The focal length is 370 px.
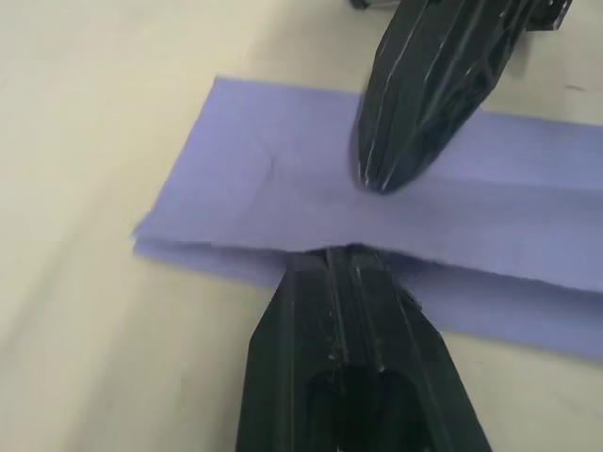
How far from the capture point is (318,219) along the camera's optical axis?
0.097 metres

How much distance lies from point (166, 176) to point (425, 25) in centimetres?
8.4

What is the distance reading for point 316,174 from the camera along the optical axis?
105mm

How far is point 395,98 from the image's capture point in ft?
0.308

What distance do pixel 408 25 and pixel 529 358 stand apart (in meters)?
0.086

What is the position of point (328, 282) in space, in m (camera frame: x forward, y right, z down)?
(0.069, 0.005, 0.011)

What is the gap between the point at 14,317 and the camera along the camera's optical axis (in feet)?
0.309

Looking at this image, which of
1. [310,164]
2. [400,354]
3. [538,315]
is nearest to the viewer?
[400,354]

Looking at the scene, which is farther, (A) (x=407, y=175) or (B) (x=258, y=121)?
(B) (x=258, y=121)

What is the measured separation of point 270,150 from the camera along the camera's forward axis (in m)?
0.111

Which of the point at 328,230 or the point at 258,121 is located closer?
the point at 328,230

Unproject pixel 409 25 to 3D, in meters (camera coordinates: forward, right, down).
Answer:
(0.093, 0.027, -0.050)

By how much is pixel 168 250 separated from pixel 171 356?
0.086ft

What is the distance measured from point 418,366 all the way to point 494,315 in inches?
1.44

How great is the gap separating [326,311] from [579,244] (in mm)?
66

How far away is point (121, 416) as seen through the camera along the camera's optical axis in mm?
81

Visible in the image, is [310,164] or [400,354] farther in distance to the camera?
[310,164]

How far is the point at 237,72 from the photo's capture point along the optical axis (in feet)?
0.452

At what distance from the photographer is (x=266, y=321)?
67 millimetres

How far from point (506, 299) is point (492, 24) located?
64mm

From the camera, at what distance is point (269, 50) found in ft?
0.469

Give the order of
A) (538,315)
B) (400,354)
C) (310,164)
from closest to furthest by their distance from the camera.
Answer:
(400,354) < (538,315) < (310,164)

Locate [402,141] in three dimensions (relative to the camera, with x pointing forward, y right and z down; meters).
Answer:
(0.091, 0.025, -0.020)
